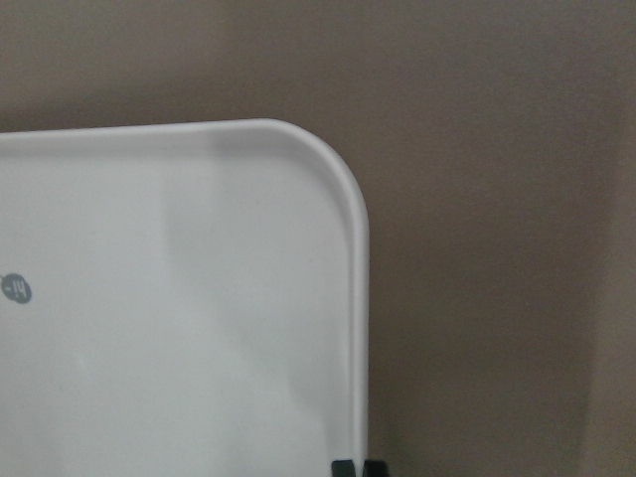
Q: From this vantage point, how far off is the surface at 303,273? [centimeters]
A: 19.4cm.
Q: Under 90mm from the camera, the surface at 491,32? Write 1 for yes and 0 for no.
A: 0
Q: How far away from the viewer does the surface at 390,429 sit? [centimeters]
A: 21.5cm.
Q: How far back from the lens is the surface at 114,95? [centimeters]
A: 23.1cm.
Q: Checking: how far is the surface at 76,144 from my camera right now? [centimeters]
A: 21.9cm.
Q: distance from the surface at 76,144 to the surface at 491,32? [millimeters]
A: 190mm.
